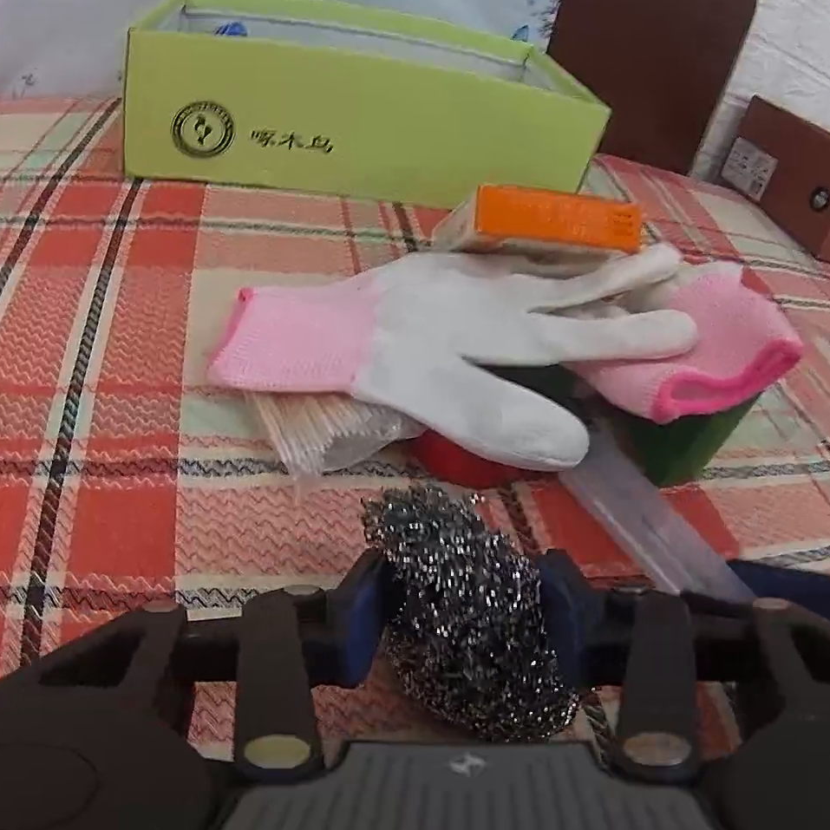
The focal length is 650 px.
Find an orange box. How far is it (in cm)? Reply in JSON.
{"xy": [501, 220], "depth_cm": 22.5}
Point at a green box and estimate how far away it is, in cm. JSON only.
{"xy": [343, 99], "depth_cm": 31.8}
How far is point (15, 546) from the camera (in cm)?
15.2
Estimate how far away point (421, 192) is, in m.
0.37
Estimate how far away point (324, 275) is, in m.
0.30
